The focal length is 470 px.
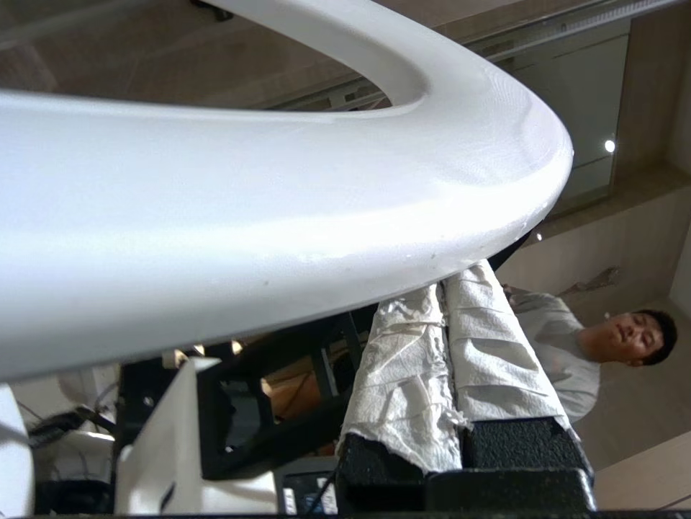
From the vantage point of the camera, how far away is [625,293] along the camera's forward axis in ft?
7.228

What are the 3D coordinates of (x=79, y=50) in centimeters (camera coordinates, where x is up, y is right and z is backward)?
(64.2, -81.2, -153.7)

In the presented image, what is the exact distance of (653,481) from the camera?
1.013 meters

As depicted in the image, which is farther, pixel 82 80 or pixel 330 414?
pixel 82 80

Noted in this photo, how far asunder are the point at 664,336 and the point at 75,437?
4.651ft

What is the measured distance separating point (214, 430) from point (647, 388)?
2340mm

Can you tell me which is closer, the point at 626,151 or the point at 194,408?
the point at 194,408

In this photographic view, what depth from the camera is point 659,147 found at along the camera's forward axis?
75.84 inches

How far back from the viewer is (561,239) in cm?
194.1

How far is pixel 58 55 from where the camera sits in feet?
5.031

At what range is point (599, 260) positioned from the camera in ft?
6.726

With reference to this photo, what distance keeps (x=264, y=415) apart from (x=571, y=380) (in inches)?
51.74

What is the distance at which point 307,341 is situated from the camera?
37.3 centimetres

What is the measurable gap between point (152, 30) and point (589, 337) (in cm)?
165.9

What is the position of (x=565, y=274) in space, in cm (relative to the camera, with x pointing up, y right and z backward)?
(-6.8, 101.3, -206.8)

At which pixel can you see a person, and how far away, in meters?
(577, 338), 1.412 meters

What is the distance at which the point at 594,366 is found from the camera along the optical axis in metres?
1.398
